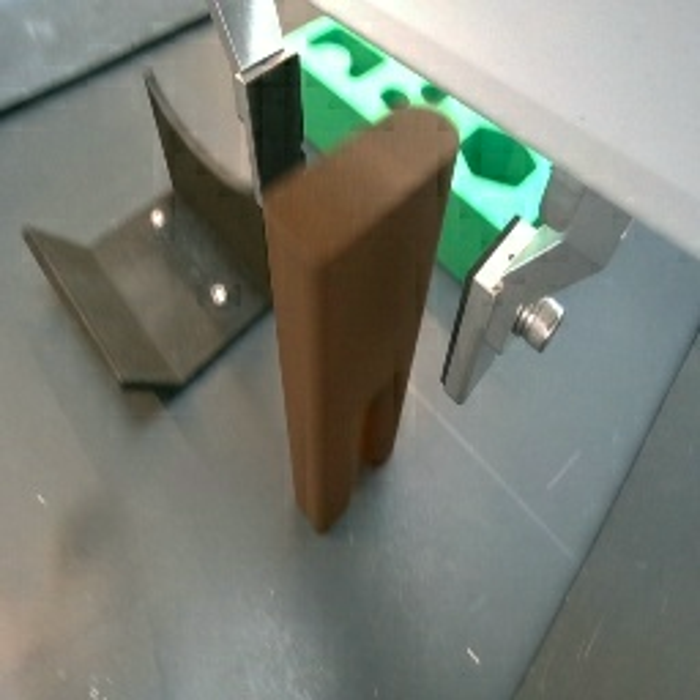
Q1. checking depth order, point (351, 370) or point (75, 118) nearer the camera?
A1. point (351, 370)

Q2. How far does the camera sit from point (351, 56)? In cm, please.
A2. 36.7

Q3. Please tell me the depth of point (244, 34) as seen from the camera. In cm, please.
A3. 12.9

Q4. How much distance lies between point (351, 56) and point (53, 581), point to point? In cm, please.
A4. 35.2

Q5. What's the 3D distance point (244, 34) to point (75, 118)? In cm, please.
A5. 33.3

